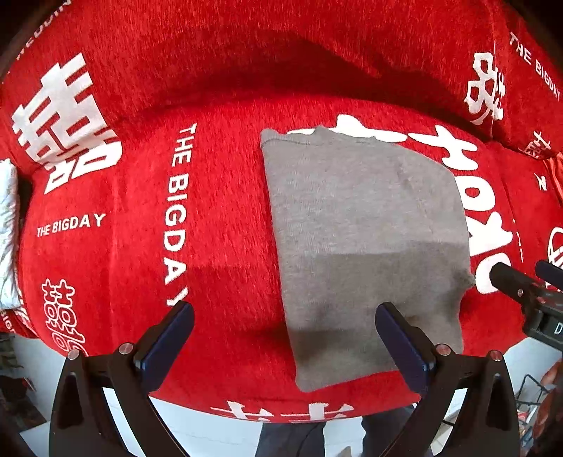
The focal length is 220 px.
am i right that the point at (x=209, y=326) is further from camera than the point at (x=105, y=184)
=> nope
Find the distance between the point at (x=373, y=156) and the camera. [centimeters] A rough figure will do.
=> 23cm
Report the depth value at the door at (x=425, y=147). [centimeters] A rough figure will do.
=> not visible
